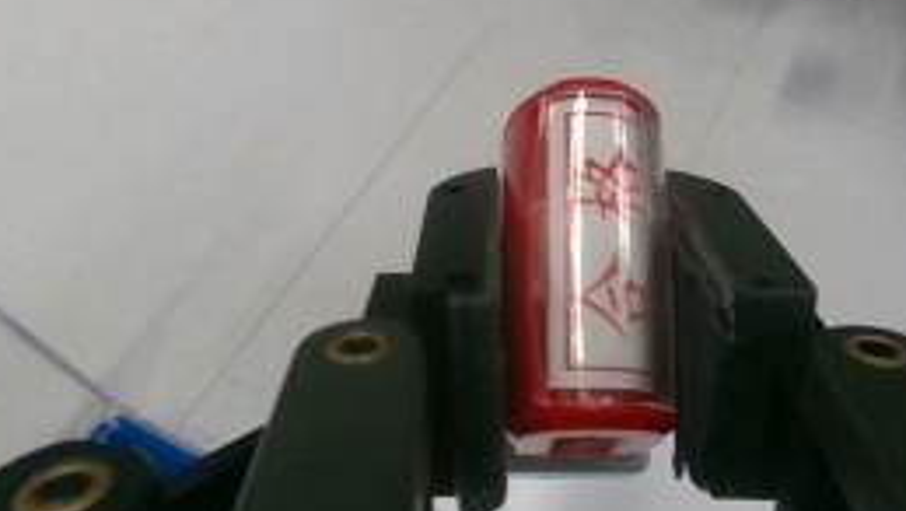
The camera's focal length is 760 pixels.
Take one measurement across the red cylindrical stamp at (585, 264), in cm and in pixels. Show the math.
Real size ≈ 5.2 cm
Endpoints: (579, 78), (592, 456)
Apparent size = √((592 - 579)² + (456 - 78)²) = 378 px
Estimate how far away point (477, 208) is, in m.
0.103
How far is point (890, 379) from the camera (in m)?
0.074
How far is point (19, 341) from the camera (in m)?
0.203
